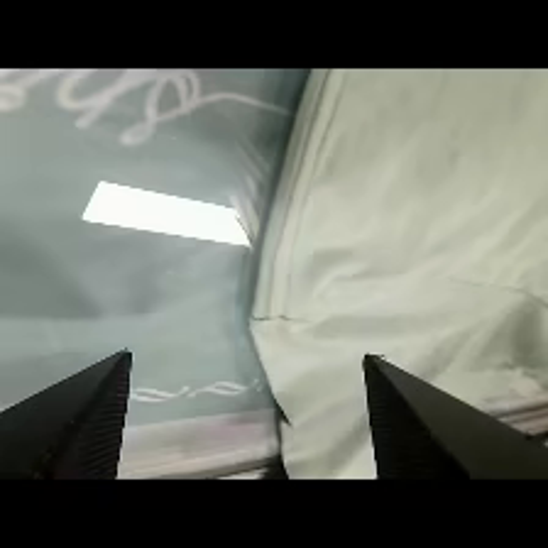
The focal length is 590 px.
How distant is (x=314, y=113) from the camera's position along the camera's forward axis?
165 millimetres

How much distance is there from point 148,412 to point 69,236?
3.95 inches

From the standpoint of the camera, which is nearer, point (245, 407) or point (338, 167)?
point (338, 167)

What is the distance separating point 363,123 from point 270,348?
0.335 ft

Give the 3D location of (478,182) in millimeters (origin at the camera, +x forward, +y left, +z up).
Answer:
(228, -87, 39)

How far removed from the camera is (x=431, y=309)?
0.938 ft

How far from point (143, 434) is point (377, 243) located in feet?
0.406

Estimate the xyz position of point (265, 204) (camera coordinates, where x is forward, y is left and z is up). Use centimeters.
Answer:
(18.4, -0.3, 2.5)

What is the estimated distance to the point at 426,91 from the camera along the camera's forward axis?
0.591 ft

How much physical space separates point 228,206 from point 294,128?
0.099ft

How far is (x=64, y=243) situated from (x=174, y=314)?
0.052 meters

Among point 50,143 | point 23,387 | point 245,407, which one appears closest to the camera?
point 50,143

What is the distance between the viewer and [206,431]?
268 mm

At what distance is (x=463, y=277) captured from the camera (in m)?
0.279

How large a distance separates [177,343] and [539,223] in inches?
7.09

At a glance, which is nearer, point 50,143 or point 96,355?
point 50,143

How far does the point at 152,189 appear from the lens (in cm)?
16.0

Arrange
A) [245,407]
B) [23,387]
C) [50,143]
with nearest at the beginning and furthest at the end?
[50,143], [23,387], [245,407]

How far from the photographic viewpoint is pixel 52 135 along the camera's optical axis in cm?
13.7

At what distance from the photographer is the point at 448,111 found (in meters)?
0.191

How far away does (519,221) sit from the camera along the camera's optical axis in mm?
265

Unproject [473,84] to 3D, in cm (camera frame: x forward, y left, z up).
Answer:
(18.8, -7.0, 6.4)

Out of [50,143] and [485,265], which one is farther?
[485,265]
